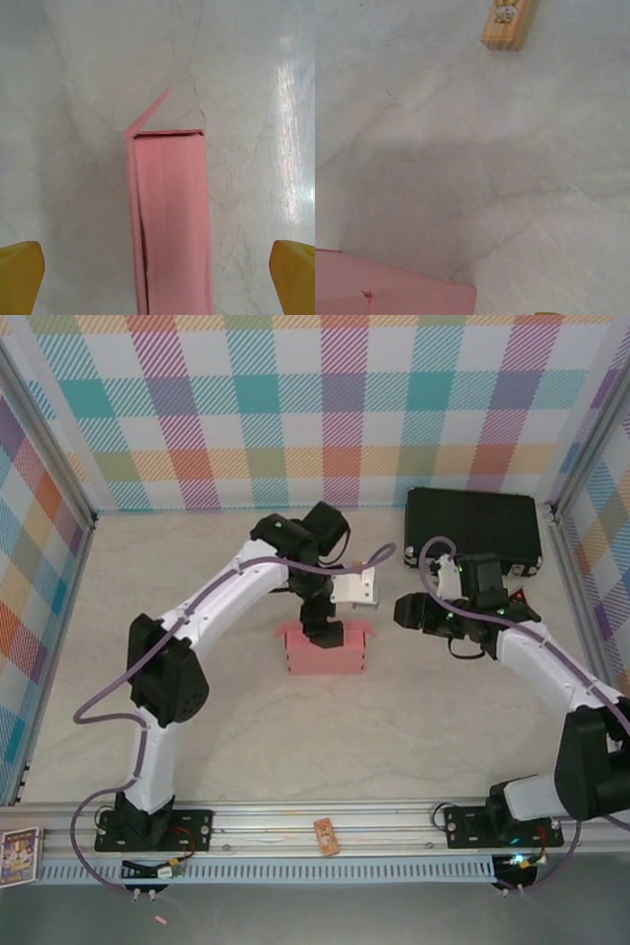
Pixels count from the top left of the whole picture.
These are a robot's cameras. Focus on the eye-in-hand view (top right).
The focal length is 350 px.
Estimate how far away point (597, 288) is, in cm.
20.2
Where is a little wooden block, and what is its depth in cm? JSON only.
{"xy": [510, 20], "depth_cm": 24.9}
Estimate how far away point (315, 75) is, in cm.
41.1
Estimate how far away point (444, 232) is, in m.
0.270
